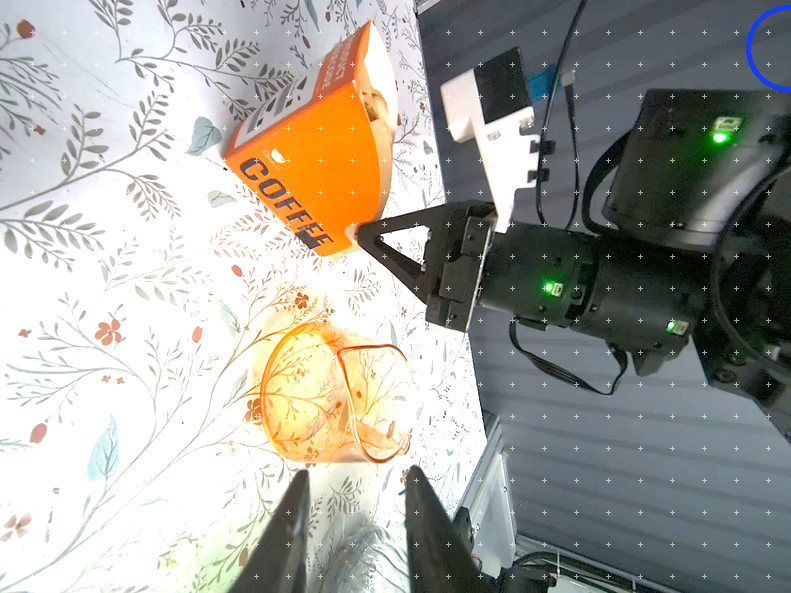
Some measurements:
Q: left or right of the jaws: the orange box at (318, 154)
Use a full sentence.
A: With respect to the fingers, the orange box at (318, 154) is located on the left.
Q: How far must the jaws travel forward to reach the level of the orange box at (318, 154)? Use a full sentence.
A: To be level with the orange box at (318, 154), the gripper must still advance 0.159m.
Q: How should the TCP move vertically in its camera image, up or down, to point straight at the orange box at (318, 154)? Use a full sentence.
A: For the jaws to point directly at the orange box at (318, 154), the camera frame direction is up.
